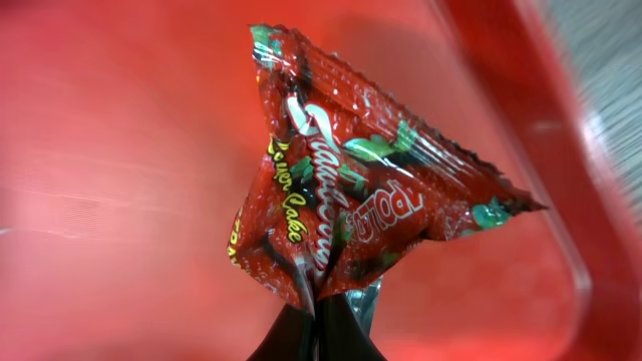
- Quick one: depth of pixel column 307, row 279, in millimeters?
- 86 mm
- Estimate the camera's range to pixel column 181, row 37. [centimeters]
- 9.3 cm
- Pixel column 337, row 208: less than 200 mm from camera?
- Yes
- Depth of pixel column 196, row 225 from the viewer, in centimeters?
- 10.5 cm
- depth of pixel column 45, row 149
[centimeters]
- 9.7 cm
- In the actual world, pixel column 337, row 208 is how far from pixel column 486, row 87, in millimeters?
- 59 mm
